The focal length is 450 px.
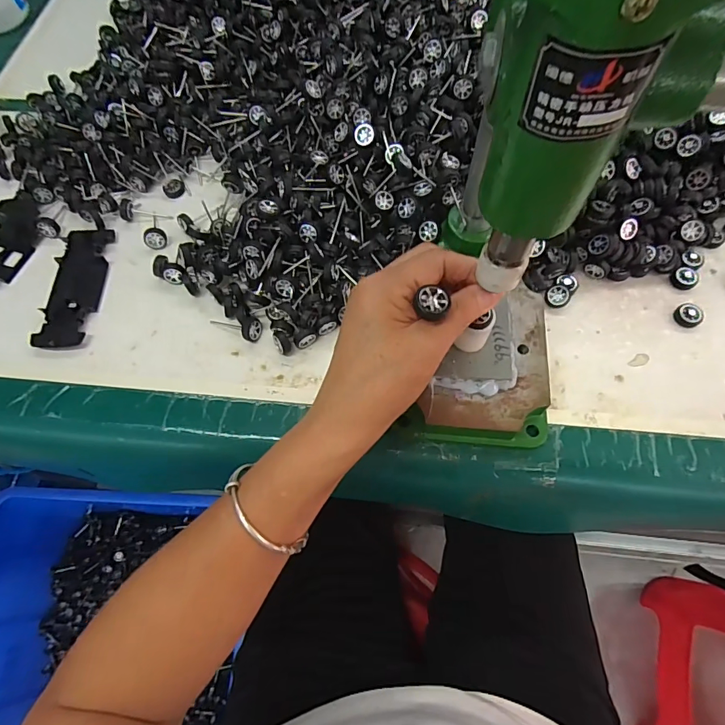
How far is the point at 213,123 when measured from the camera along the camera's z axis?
1.518 ft

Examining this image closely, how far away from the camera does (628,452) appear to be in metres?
0.330

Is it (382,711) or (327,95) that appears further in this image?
(327,95)

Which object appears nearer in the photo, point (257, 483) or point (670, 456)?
point (257, 483)

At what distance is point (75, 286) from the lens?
40.6cm

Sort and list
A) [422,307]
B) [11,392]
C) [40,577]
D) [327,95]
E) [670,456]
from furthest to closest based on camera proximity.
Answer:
[40,577]
[327,95]
[11,392]
[670,456]
[422,307]

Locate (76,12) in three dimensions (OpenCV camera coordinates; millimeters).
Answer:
(-370, -454, 580)

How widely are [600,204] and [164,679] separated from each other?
44.3cm

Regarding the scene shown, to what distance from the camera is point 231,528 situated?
0.248 m

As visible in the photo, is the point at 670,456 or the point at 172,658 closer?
the point at 172,658

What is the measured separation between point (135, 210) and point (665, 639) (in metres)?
1.153

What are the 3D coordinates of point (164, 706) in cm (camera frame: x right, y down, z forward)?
(-10.7, 18.5, 24.0)

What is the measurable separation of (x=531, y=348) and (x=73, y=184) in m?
0.460

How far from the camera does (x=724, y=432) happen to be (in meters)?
0.330

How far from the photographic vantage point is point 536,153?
0.561 feet

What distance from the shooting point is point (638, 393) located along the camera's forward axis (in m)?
0.348

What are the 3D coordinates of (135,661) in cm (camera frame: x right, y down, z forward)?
(-12.1, 15.9, 23.8)

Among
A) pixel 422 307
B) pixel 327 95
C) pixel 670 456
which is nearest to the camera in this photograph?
pixel 422 307

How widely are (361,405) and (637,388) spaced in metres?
0.242

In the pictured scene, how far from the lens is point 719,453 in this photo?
0.327 metres

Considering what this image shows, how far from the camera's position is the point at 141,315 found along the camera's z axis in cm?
39.6

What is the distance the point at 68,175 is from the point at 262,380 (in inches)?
11.96

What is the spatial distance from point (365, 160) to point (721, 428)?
1.165ft
